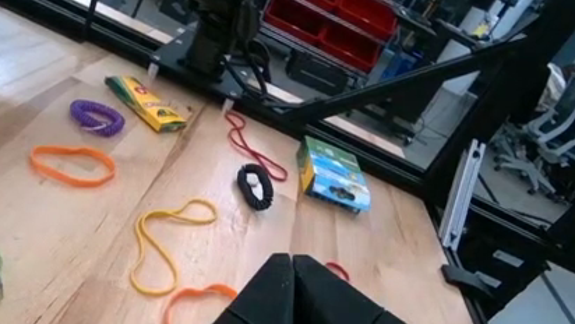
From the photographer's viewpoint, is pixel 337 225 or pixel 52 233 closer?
pixel 52 233

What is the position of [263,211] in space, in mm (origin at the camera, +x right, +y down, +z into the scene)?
(-24, 48, 430)

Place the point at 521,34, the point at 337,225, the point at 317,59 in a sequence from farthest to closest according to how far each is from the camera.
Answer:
1. the point at 317,59
2. the point at 521,34
3. the point at 337,225

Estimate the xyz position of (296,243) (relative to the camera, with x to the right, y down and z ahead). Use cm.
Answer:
(0.8, 7.5, 41.0)

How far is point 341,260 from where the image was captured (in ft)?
1.385

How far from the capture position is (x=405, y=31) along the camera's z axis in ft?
12.954

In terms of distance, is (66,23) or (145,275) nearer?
(145,275)

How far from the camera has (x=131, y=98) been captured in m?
0.480

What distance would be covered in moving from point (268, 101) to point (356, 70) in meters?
3.611

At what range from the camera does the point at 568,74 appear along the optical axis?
399.5 cm

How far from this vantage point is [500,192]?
3.458 meters

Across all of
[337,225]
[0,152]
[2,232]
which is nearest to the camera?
[2,232]

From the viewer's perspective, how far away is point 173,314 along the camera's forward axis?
0.276m

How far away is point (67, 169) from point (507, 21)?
4226 mm

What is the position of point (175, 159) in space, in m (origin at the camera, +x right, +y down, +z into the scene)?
(-0.110, -0.002, 0.436)

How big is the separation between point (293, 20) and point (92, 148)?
12.782ft

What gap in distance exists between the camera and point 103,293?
26.4 centimetres

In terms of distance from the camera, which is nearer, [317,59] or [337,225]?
[337,225]

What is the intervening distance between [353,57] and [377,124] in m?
0.650

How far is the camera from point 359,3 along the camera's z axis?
3.964 meters

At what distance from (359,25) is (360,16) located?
0.080 metres

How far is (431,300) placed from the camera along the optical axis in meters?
0.438

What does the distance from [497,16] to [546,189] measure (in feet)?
4.707
